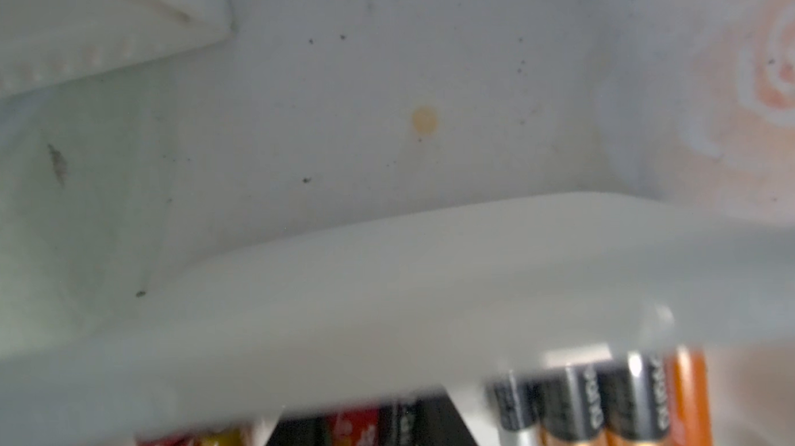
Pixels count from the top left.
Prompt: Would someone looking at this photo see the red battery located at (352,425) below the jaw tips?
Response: yes

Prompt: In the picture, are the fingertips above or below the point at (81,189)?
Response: below

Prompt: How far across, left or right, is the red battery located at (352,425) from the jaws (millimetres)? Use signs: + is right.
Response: -4

